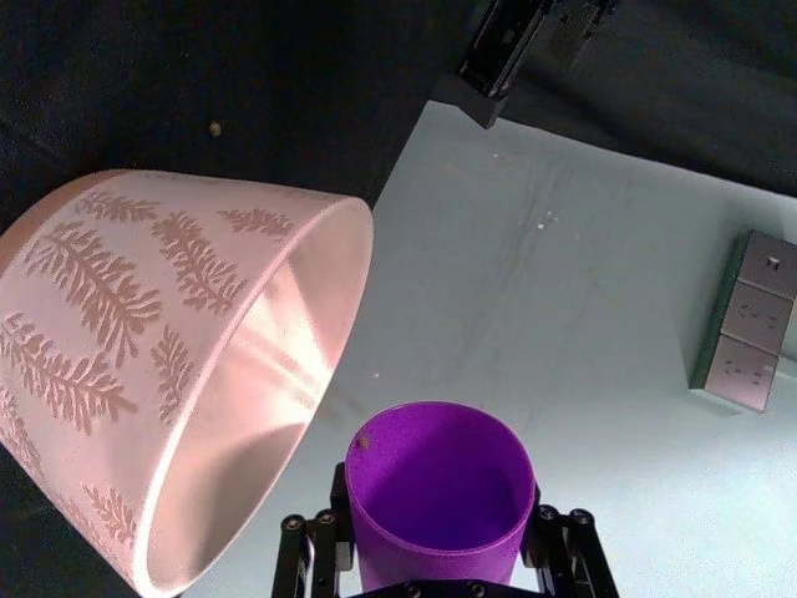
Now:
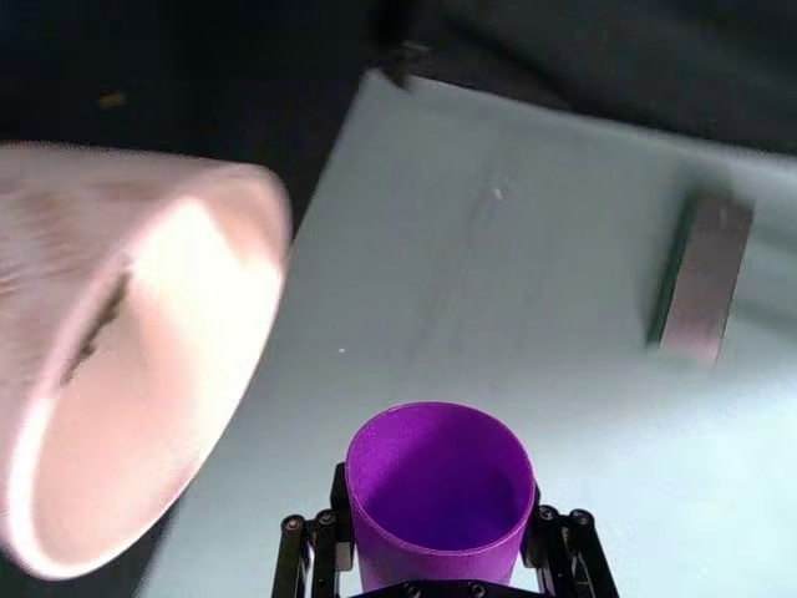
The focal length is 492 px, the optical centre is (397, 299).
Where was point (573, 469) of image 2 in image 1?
[606, 512]
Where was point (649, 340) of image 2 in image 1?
[692, 385]
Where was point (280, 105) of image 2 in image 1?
[350, 133]
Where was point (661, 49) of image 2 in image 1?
[717, 91]
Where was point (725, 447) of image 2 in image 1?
[770, 503]
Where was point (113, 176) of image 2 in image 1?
[240, 206]
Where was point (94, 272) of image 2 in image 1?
[230, 301]
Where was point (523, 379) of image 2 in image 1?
[558, 415]
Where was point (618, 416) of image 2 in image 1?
[655, 461]
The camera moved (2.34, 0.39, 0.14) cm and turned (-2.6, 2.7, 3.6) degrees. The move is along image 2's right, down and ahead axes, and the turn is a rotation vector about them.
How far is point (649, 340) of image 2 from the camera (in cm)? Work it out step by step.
Match in image 1: (692, 385)
Lens distortion: small
With the camera's turn undone = (692, 385) rotated by (2.6, -2.7, -3.6) degrees = (664, 343)
Shift in x = 664 - 649 = 15 px
Pixels from centre = 664 - 397 = 267 px
Depth = (focal length * move right - pixels from centre * move ahead) / shift = (492 * 2.34 - 267 * 0.14) / 15 = (1151.28 - 37.38) / 15 = 1113.9 / 15 = 74.3 cm
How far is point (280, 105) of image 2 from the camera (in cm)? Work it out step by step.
Match in image 1: (350, 133)
Lens distortion: small
With the camera's turn undone = (350, 133) rotated by (2.6, -2.7, -3.6) degrees = (314, 111)
Shift in x = 314 - 280 = 34 px
Pixels from centre = 314 - 397 = -83 px
Depth = (focal length * move right - pixels from centre * move ahead) / shift = (492 * 2.34 - (-83) * 0.14) / 34 = (1151.28 - (-11.62)) / 34 = 1162.9 / 34 = 34.2 cm
